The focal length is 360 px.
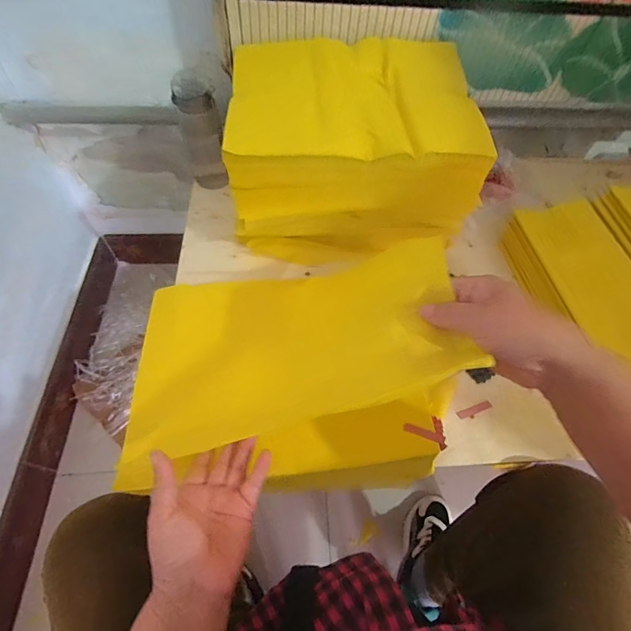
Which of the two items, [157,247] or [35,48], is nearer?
[35,48]

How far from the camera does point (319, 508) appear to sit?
31.39 inches

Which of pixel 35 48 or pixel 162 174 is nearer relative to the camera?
pixel 35 48

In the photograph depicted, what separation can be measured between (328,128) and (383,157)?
3.42 inches

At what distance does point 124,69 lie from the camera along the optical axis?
0.712m

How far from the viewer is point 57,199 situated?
86.0 cm

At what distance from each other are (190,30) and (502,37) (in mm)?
553

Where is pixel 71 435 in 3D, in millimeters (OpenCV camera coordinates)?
(-580, 286, 855)

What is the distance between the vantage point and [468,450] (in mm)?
462

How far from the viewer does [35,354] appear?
0.764 metres

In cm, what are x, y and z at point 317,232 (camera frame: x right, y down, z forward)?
(0.4, -13.5, 58.8)

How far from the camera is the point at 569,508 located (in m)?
0.426

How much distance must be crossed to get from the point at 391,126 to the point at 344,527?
2.530 feet

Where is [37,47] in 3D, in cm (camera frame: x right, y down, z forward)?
(-51.9, -50.1, 67.2)

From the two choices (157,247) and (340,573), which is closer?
(340,573)

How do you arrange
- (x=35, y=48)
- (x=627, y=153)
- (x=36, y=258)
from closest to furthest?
(x=35, y=48)
(x=36, y=258)
(x=627, y=153)

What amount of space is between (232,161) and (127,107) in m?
0.492

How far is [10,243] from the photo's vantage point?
27.84 inches

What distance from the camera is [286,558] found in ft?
2.381

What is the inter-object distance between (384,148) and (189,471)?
44.6 cm

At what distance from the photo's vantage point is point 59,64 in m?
0.697

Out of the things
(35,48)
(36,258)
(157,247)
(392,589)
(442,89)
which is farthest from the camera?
(157,247)

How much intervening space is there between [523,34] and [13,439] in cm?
118.1
